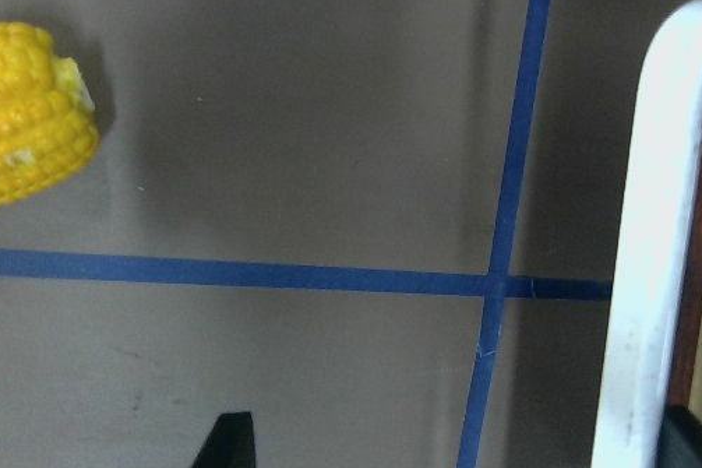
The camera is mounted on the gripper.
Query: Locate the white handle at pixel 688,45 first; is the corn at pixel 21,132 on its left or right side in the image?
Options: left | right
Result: left
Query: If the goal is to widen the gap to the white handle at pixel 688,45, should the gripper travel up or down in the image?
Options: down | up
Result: down
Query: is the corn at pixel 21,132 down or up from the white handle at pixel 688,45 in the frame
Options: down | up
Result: down
